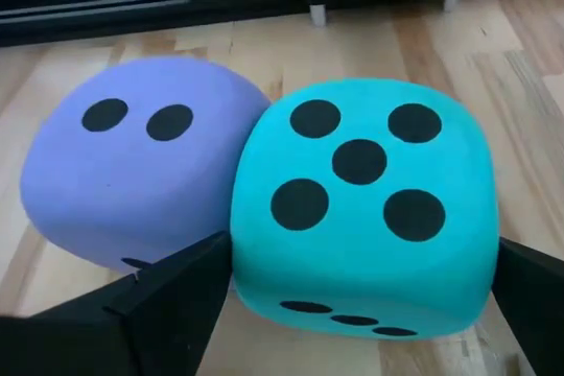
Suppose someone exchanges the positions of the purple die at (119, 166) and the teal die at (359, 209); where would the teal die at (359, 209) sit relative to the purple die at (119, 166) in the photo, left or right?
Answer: left
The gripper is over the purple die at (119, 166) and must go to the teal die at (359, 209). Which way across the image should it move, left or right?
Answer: right
